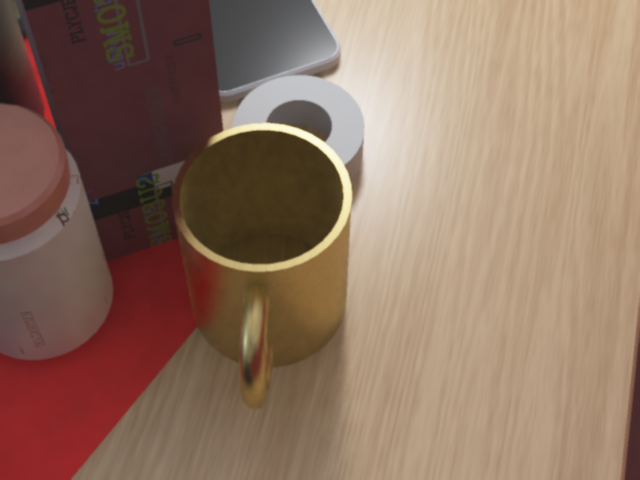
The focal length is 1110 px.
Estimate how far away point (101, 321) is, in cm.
48.9
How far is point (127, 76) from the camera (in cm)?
41.9
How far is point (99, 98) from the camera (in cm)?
42.3
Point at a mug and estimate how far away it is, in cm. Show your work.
Pixel: (261, 221)
Opposite edges: (248, 125), (293, 363)
Span in pixels = √((293 - 248)² + (363 - 125)²) = 242 px
Real span ≈ 10.6 cm
Distance from the camera = focal length × real span / span in pixels = 1110 × 10.6 / 242 = 48.6 cm
